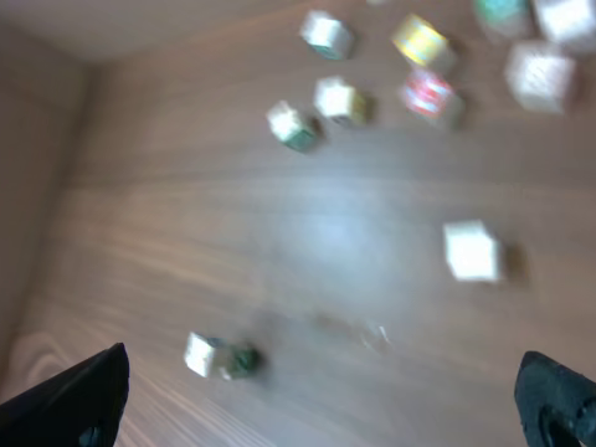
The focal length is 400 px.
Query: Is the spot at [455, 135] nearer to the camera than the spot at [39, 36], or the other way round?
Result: spot at [455, 135]
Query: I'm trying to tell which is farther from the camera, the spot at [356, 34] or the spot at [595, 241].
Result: spot at [356, 34]
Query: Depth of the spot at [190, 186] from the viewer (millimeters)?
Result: 585
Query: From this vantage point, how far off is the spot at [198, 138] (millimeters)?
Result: 601
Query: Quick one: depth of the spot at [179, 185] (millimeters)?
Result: 604
